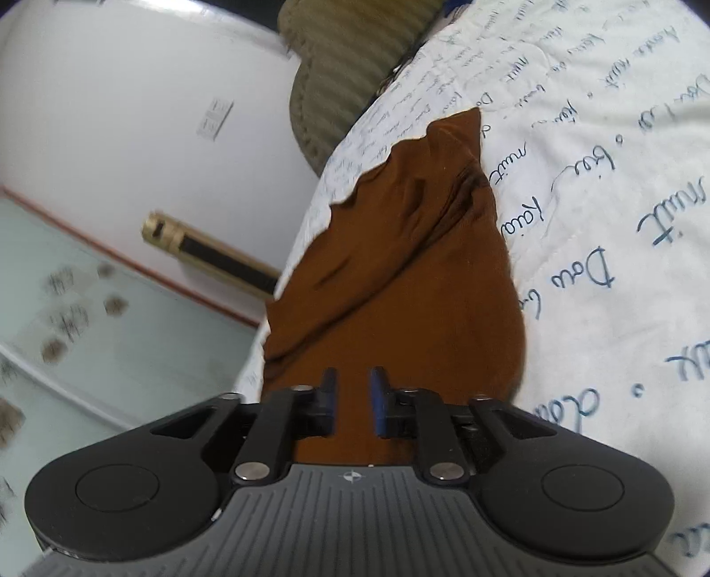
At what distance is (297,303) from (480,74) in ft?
1.407

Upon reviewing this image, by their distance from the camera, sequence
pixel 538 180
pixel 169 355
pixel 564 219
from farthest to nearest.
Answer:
pixel 169 355, pixel 538 180, pixel 564 219

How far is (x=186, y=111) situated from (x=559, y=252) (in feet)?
4.809

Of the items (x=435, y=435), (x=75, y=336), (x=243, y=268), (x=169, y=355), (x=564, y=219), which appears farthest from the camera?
(x=243, y=268)

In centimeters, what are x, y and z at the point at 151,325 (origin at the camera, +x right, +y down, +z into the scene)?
(-78.5, 10.8, 110.3)

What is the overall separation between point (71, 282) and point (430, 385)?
1.388 metres

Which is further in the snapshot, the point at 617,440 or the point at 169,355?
the point at 169,355

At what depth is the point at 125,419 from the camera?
0.714 m

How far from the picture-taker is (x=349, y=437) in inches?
10.05

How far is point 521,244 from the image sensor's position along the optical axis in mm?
188

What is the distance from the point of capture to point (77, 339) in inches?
31.26

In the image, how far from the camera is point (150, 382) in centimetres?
88.5

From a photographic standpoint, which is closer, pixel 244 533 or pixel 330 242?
pixel 244 533

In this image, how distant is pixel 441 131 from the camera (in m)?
0.300

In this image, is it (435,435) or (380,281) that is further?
(380,281)

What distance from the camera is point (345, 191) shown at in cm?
58.5

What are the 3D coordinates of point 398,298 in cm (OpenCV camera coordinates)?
(3.7, 0.1, 28.7)

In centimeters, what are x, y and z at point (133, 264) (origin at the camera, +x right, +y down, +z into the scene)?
(-103.9, -15.1, 130.1)

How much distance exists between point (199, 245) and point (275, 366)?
0.853 meters

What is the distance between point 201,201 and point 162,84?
1.922 feet

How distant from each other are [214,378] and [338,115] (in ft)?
3.653

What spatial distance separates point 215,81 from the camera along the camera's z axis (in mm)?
1078

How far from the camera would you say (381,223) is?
1.269ft
